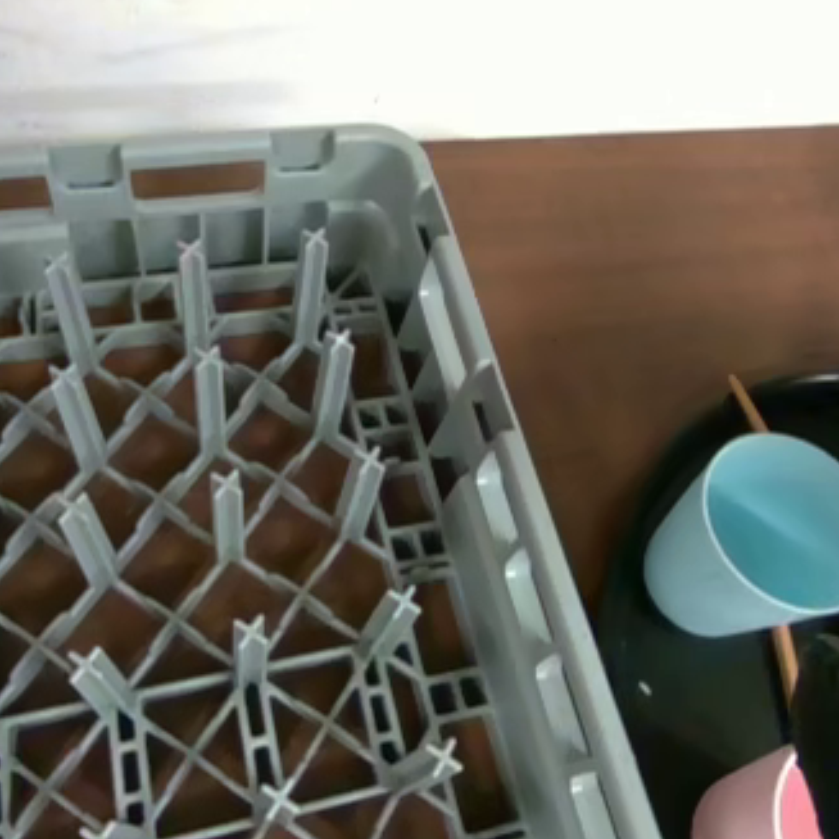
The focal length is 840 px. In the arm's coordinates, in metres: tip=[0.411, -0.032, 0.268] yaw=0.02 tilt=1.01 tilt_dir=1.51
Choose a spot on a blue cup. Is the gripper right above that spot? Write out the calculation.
Blue cup: pixel (768, 532)
Going straight down, the gripper lands at: (297, 831)
Offset right in the image ~ 0.196 m
Offset up in the image ~ 0.118 m
Image right, in the arm's axes = (cos(yaw), sin(yaw)) = (cos(0.02), sin(0.02)) = (1.000, 0.020)
Image up, in the arm's axes = (-sin(yaw), cos(yaw)) = (-0.020, 1.000)
Move = offset right * image right + offset up * image up = 0.196 * (1.000, 0.020) + 0.118 * (-0.020, 1.000) = (0.194, 0.122) m
Target = tip + move = (0.411, -0.032) + (0.194, 0.122) = (0.605, 0.090) m
Length of the move = sqrt(0.194**2 + 0.122**2) = 0.229 m
Lined up (within 0.02 m)? 0.229 >= 0.02, so no
